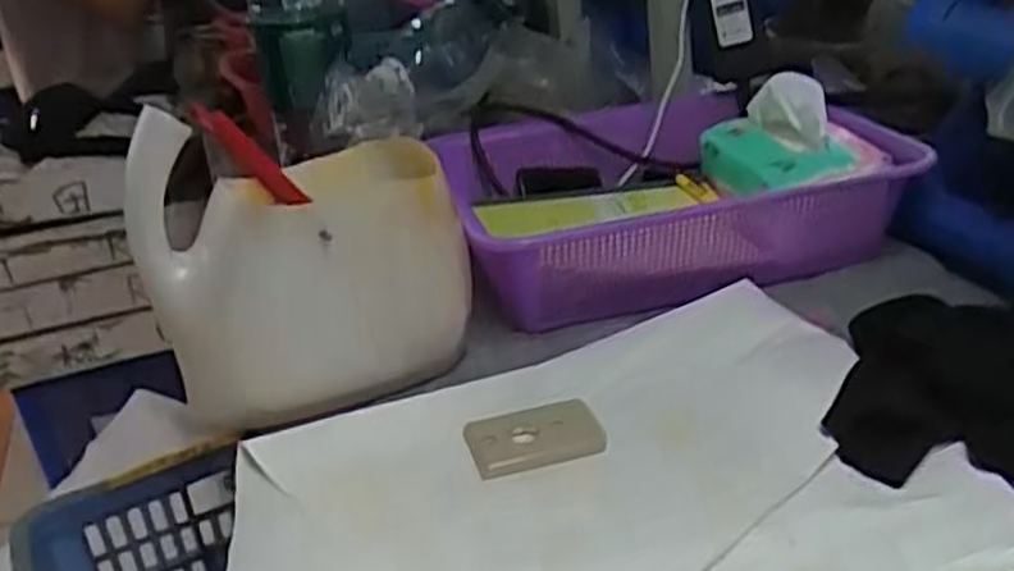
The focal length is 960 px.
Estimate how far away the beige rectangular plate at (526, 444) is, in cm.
57.5
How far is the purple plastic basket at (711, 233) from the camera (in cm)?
79.1
